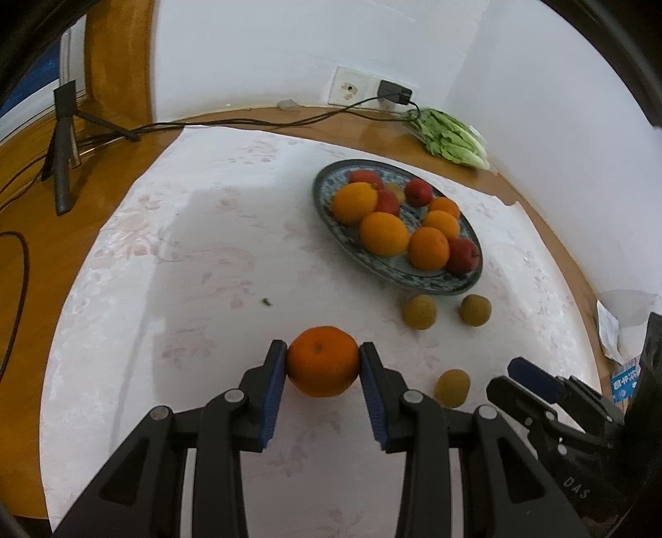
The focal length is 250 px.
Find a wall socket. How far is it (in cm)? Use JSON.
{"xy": [352, 86], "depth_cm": 40.0}
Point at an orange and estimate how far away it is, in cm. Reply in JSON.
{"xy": [322, 357], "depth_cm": 10.5}
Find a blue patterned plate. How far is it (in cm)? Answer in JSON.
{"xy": [437, 282], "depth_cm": 18.8}
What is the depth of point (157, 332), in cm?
12.3
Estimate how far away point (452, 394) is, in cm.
12.5
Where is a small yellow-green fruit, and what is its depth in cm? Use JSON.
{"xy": [476, 307], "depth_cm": 17.0}
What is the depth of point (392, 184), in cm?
22.5
